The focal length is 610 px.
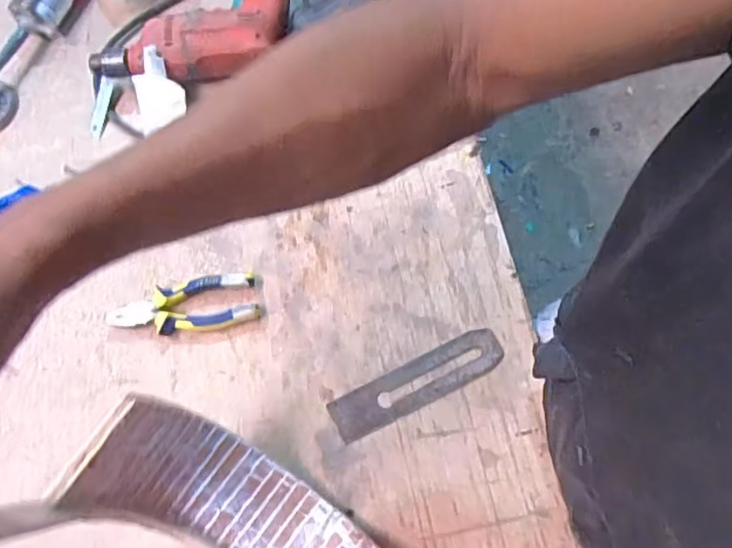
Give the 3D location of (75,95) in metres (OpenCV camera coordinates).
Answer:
(-0.344, -0.212, 0.723)

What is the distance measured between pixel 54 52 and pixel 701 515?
31.38 inches

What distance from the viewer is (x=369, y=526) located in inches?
22.60

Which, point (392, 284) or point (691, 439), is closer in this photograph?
point (691, 439)

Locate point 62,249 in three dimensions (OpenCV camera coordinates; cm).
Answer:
(-13.1, -1.1, 26.3)

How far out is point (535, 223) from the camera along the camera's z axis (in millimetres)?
1480

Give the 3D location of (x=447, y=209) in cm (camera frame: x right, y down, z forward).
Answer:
(8.8, -6.9, 65.8)

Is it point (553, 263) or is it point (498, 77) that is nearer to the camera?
point (498, 77)

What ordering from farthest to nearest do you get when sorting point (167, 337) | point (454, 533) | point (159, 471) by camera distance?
point (167, 337)
point (454, 533)
point (159, 471)

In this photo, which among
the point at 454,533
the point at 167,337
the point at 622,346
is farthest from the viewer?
the point at 167,337

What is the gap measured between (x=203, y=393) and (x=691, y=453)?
17.78 inches

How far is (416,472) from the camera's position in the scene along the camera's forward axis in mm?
587

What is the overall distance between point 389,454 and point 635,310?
0.316 m

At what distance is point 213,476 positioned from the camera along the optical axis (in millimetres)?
545

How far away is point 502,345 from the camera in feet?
2.011

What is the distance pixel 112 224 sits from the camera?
27.4 cm

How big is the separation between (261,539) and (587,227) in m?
1.170

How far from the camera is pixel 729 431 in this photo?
0.285 meters

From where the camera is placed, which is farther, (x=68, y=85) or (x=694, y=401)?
(x=68, y=85)

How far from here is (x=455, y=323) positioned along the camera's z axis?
0.625 m

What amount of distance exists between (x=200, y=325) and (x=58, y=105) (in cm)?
33.5

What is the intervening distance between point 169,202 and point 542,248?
130.8 cm

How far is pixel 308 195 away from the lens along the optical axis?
32.9cm
